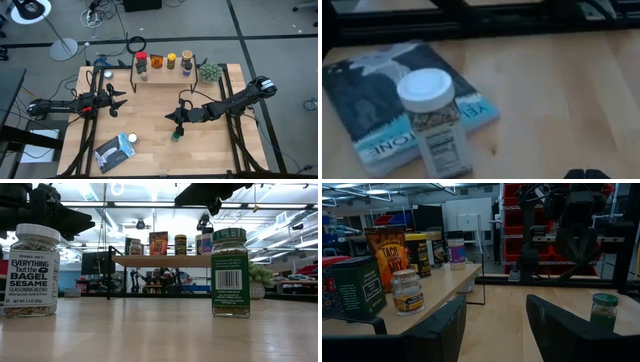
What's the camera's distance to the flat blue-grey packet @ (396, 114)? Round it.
about 17 inches
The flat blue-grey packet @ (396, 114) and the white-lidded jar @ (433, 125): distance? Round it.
about 5 inches
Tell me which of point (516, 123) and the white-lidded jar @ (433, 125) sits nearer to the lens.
the white-lidded jar @ (433, 125)
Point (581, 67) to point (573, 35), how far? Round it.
about 4 inches
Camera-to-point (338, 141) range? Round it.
about 17 inches
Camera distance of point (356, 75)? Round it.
about 20 inches
